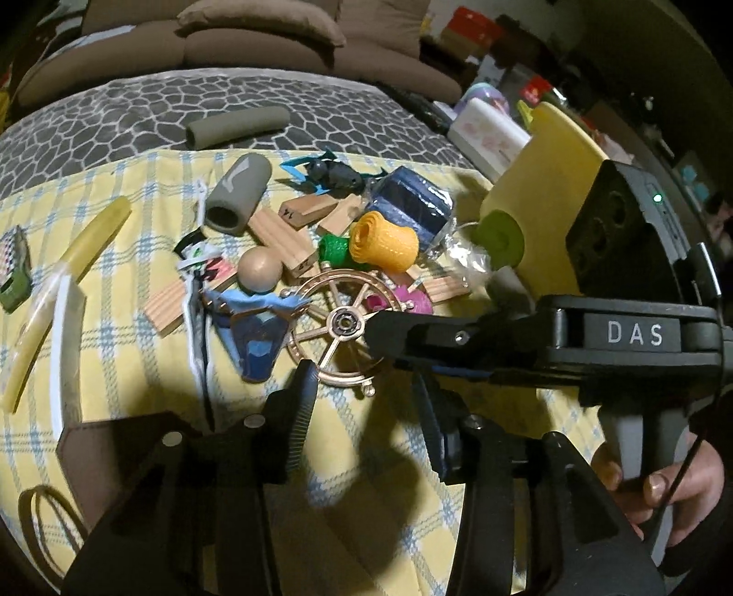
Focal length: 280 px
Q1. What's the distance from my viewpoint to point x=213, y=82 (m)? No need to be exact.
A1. 0.25 metres

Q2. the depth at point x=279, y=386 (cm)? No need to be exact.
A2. 12 centimetres

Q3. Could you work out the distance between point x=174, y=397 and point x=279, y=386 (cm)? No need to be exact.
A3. 5 centimetres

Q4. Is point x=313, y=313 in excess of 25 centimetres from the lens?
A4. no

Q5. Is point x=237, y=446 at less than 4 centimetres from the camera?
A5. no

